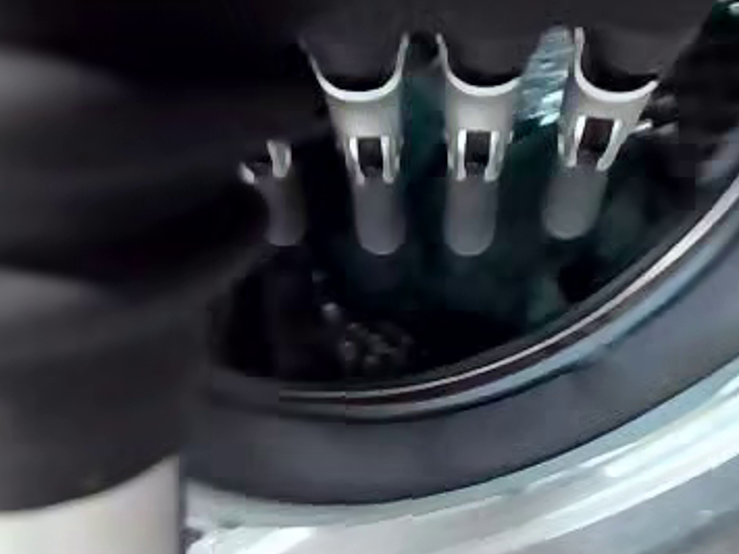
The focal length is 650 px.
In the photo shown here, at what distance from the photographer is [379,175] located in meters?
0.178

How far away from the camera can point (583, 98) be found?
135 mm

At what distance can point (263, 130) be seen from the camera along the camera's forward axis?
69 mm

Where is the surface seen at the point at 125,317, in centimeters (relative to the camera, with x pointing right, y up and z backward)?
(-2.2, -0.4, -6.3)

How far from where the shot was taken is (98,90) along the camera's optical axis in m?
0.054

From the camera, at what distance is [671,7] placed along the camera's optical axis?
8.6cm

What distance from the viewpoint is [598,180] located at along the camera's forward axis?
16.0cm

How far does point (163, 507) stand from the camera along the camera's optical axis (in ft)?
0.258

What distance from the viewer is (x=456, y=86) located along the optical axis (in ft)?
0.477

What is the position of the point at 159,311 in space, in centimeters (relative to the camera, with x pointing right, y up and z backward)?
(-1.9, -0.4, -6.5)

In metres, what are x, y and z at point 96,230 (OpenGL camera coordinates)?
(-0.022, 0.003, -0.060)

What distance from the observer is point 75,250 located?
0.059 metres
